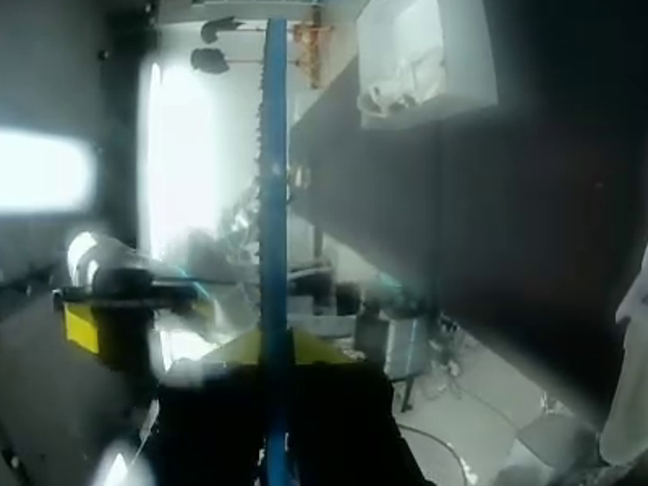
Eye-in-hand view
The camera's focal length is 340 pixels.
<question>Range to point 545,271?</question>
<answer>Approx. 385mm</answer>
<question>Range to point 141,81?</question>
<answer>Approx. 4010mm</answer>
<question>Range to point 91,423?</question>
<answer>Approx. 3256mm</answer>
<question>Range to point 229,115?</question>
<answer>Approx. 4388mm</answer>
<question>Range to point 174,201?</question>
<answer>Approx. 4509mm</answer>
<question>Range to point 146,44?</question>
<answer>Approx. 3914mm</answer>
